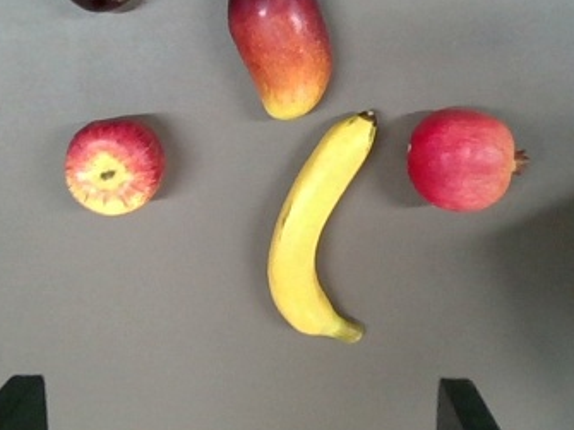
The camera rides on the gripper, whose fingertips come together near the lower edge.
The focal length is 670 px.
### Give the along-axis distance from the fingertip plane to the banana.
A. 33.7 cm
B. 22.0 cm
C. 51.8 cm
A. 33.7 cm

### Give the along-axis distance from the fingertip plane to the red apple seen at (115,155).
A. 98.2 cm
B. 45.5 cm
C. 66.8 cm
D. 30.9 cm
D. 30.9 cm

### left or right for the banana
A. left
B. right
B. right

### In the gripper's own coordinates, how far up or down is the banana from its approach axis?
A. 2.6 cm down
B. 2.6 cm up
B. 2.6 cm up

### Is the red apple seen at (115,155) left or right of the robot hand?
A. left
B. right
A. left

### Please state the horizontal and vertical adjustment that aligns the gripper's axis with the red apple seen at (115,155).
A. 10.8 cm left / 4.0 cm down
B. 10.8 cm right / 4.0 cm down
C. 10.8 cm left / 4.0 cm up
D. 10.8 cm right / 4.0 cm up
C. 10.8 cm left / 4.0 cm up

